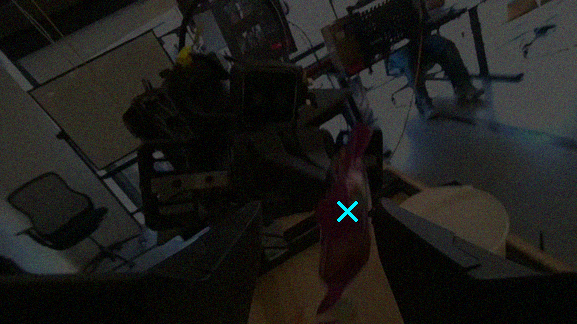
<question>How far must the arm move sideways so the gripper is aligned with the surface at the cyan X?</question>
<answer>0.9 centimeters right.</answer>
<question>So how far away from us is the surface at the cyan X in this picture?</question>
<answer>10.2 centimeters.</answer>
